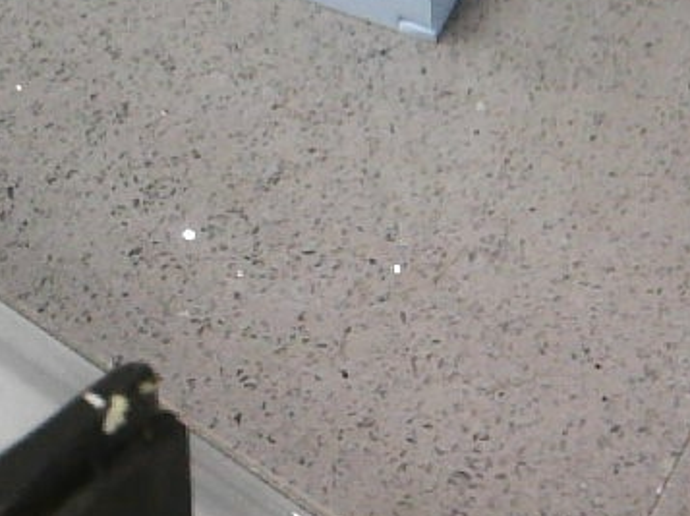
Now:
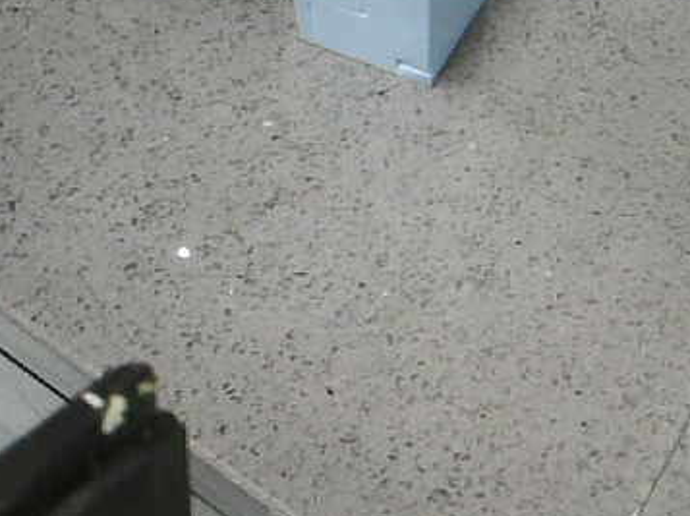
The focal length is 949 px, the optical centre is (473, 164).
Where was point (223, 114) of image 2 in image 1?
[220, 84]
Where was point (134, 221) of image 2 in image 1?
[136, 203]
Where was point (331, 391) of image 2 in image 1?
[346, 374]
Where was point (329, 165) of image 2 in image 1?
[333, 134]
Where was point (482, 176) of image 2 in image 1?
[492, 139]
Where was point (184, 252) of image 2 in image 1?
[189, 234]
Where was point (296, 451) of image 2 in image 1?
[313, 437]
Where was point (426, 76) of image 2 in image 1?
[429, 32]
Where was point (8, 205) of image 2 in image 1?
[7, 191]
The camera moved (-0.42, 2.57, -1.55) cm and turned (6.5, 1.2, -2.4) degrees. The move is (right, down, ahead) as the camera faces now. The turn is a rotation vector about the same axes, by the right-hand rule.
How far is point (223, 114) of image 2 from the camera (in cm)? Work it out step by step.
Same point in image 1: (220, 84)
Lens distortion: small
With the camera's turn undone = (220, 84) rotated by (-6.5, -1.2, 2.4) degrees = (201, 181)
Disparity in y = 181 − 114 = 67 px
Pixels from centre = 181 − 164 = 17 px
Depth = (focal length × move down − pixels from centre × move ahead) / disparity = (949 × 2.57 − 17 × (-1.55)) / 67 = (2438.93 − (-26.35)) / 67 = 2465.28 / 67 = 36.8 cm
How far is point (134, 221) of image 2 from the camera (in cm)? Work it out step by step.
Same point in image 1: (136, 203)
Lens distortion: small
With the camera's turn undone = (136, 203) rotated by (-6.5, -1.2, 2.4) degrees = (106, 298)
Disparity in y = 298 − 221 = 77 px
Pixels from centre = 298 − 164 = 134 px
Depth = (focal length × move down − pixels from centre × move ahead) / disparity = (949 × 2.57 − 134 × (-1.55)) / 77 = (2438.93 − (-207.7)) / 77 = 2646.63 / 77 = 34.4 cm
